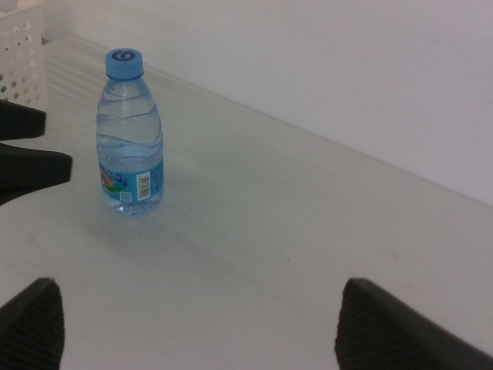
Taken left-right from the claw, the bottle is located 5.1 cm to the left.
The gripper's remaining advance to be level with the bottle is 30.3 cm.
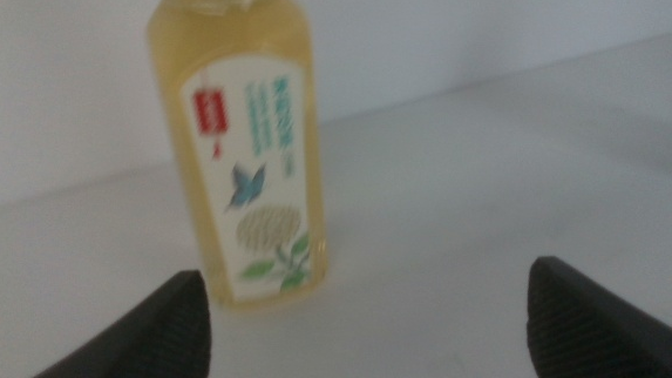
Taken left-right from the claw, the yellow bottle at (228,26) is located 5.1 cm to the left.
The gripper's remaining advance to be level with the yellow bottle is 10.1 cm.
